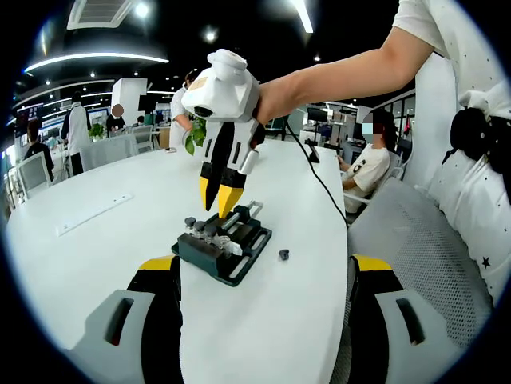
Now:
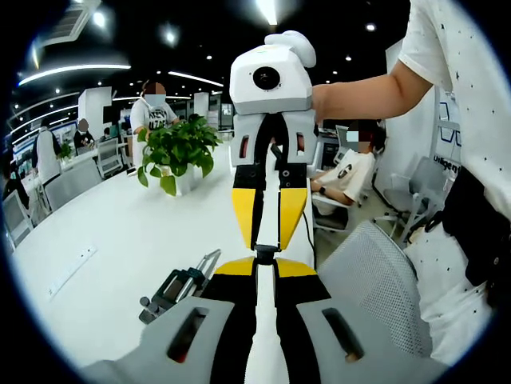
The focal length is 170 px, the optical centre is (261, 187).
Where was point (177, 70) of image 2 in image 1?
hidden
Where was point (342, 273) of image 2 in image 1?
[371, 225]
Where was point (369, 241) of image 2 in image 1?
[393, 193]
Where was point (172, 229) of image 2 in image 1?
hidden
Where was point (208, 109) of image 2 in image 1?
hidden
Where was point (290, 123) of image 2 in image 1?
moved
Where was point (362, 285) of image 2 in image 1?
[390, 229]
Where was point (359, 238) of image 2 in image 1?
[384, 193]
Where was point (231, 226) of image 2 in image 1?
[270, 193]
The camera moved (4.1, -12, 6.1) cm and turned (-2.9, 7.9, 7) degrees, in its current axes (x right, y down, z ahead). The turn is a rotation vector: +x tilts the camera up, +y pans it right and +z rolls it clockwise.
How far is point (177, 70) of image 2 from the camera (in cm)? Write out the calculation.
In image 1: hidden, so can't triangulate
Estimated depth ~ 374.2 cm
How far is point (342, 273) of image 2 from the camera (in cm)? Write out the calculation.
In image 1: (371, 225)
Lens distortion: too large to triangulate
Estimated depth ~ 25.8 cm
